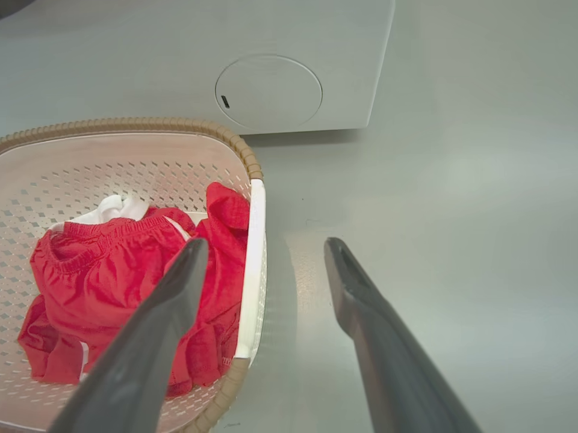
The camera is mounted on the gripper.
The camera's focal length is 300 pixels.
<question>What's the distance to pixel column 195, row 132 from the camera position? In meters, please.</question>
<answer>About 0.242m</answer>
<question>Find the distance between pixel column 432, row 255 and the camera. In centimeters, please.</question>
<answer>About 31.7cm</answer>
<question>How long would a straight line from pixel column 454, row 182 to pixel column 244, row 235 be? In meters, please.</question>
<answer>About 0.246m</answer>
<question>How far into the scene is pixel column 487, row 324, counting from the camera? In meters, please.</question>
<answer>About 0.283m</answer>
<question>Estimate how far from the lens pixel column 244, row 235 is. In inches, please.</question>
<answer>About 11.5in</answer>
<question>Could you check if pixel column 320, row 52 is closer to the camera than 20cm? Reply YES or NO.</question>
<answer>NO</answer>
